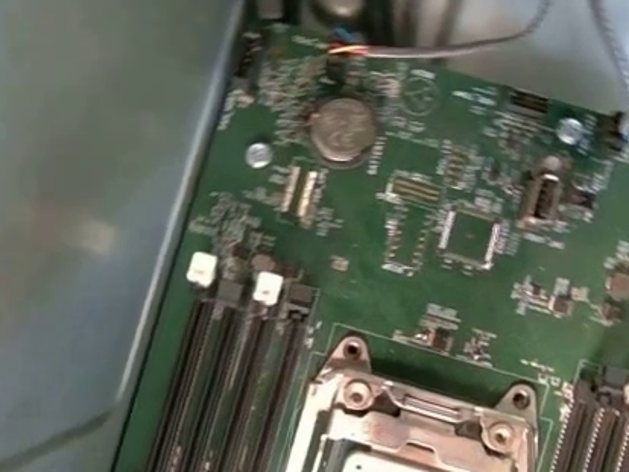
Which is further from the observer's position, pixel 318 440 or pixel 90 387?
pixel 318 440

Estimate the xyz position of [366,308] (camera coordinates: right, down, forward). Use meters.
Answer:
(0.017, 0.023, 0.191)

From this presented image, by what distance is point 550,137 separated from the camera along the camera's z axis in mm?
193

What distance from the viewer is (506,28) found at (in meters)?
0.214

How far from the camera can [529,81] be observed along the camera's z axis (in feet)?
0.691

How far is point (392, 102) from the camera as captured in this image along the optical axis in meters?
0.198

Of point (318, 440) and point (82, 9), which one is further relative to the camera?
point (318, 440)

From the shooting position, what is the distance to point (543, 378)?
0.185 meters

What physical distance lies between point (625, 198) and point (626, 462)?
0.275 feet

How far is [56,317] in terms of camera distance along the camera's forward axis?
135 millimetres

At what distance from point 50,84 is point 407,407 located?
0.130m

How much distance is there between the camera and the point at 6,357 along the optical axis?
0.385 ft

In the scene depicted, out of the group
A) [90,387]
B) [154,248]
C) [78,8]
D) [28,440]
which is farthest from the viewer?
[154,248]

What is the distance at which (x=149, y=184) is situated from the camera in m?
0.168

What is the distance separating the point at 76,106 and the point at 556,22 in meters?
0.168

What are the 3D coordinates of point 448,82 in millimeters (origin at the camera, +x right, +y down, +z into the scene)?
(44, -50, 198)

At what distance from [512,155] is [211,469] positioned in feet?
0.457

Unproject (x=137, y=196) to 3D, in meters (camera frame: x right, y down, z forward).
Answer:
(-0.046, -0.010, 0.161)

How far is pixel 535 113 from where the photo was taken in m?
0.190

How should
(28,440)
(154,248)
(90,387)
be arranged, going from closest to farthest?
(28,440), (90,387), (154,248)
